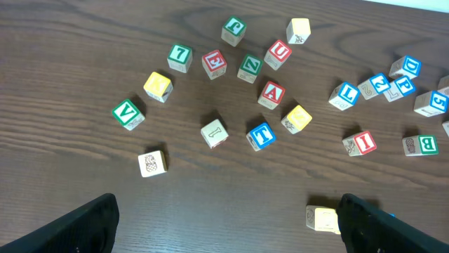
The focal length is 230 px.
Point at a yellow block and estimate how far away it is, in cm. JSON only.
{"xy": [158, 81], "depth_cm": 33.7}
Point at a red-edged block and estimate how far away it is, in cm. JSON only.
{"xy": [365, 143], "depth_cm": 34.7}
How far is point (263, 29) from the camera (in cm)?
41.0
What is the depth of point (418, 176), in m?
0.38
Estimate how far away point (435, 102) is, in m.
0.38
